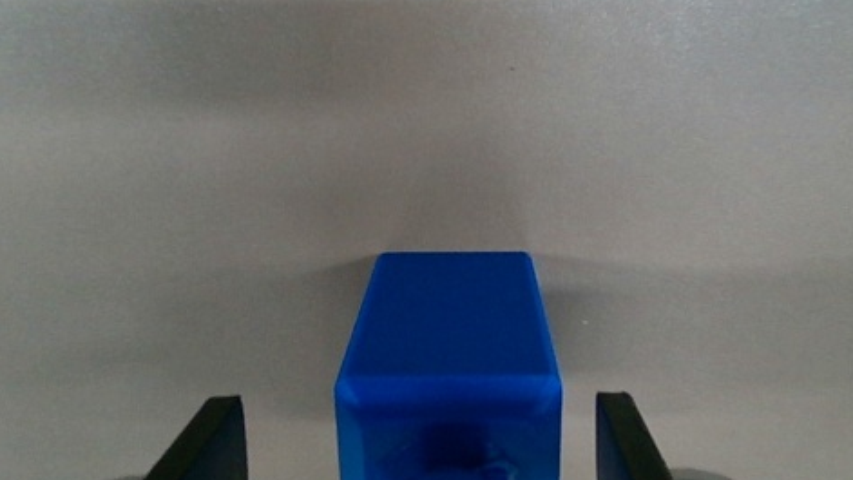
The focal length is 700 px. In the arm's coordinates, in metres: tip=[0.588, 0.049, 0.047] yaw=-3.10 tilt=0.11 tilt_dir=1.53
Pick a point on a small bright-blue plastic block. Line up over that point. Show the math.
Small bright-blue plastic block: pixel (448, 439)
Going straight down, the gripper lands at: (426, 398)
Offset right in the picture ≈ 0.005 m
Offset up in the picture ≈ 0.001 m
Picture right, in the arm's axes = (cos(yaw), sin(yaw)) = (cos(-3.10), sin(-3.10)) = (-0.999, -0.042)
Picture up, in the arm's axes = (-sin(yaw), cos(yaw)) = (0.042, -0.999)
Move = offset right × picture right + offset up × picture up = 0.005 × (-0.999, -0.042) + 0.001 × (0.042, -0.999) = (-0.005, -0.001) m
New position = tip + move = (0.588, 0.049) + (-0.005, -0.001) = (0.583, 0.048) m
Distance to move = √((-0.005)² + (-0.001)²) = 0.005 m
Lined up already (within 0.02 m)? 0.005 < 0.02, so yes
